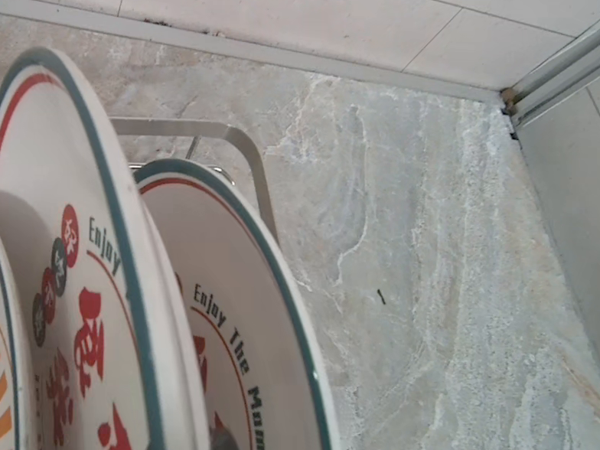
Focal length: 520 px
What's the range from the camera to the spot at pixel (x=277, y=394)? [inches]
Approximately 6.4 inches.
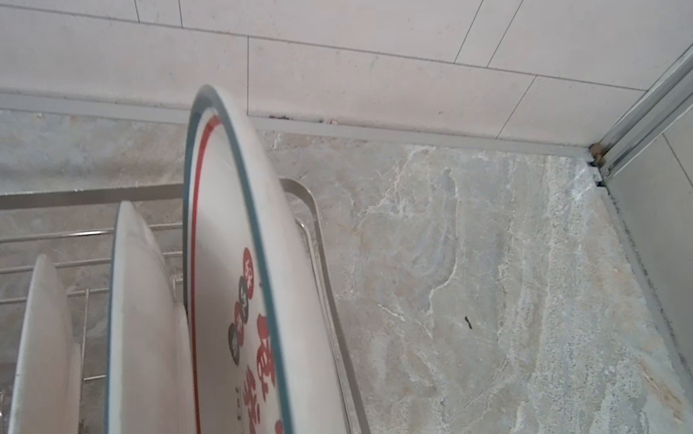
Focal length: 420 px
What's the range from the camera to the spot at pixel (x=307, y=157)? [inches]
Approximately 17.4 inches.
